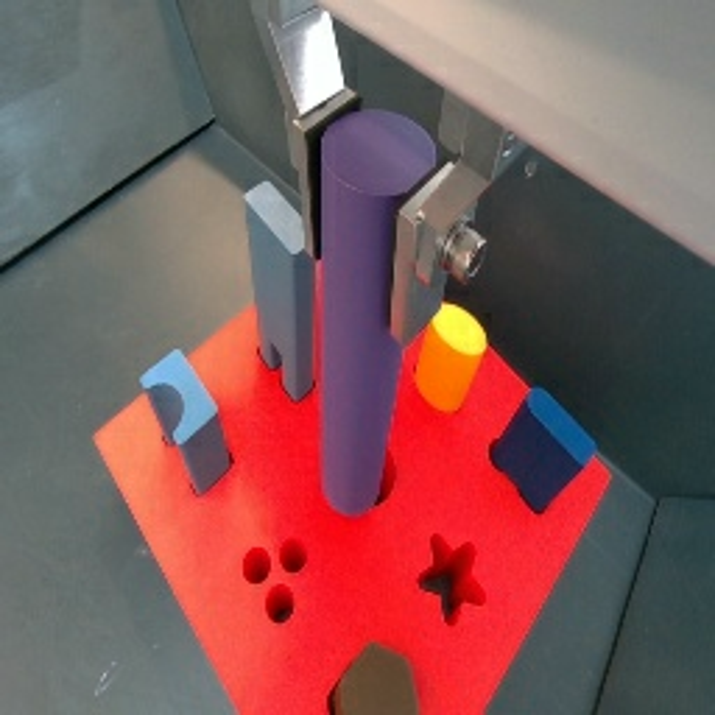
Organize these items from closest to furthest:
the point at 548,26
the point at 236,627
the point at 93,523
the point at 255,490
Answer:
the point at 548,26 → the point at 236,627 → the point at 255,490 → the point at 93,523

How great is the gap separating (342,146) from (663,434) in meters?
0.300

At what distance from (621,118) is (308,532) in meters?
0.219

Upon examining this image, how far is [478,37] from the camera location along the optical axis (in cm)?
7.1

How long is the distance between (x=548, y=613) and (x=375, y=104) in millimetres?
311

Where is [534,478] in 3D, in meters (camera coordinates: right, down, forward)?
(0.107, 0.053, 0.252)

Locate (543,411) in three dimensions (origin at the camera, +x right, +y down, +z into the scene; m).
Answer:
(0.104, 0.022, 0.233)

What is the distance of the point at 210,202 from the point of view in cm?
42.3

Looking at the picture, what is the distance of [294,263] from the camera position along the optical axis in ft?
0.662

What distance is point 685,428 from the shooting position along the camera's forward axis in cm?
29.4

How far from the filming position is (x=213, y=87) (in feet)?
1.515

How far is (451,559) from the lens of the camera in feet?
0.866

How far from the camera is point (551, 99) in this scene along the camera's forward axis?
66 millimetres

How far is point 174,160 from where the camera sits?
44.5 cm

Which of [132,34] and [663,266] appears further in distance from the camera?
[132,34]

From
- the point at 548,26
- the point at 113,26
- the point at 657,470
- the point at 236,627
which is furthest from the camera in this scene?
the point at 113,26

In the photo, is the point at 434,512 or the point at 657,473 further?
the point at 657,473

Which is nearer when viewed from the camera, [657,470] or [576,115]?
[576,115]

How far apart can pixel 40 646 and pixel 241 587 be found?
132 millimetres

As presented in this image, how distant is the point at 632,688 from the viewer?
25.5 centimetres

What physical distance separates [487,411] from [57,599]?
28.5cm

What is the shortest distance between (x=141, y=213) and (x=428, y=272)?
0.376m

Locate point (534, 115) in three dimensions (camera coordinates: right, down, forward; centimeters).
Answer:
(3.0, -2.9, 6.9)
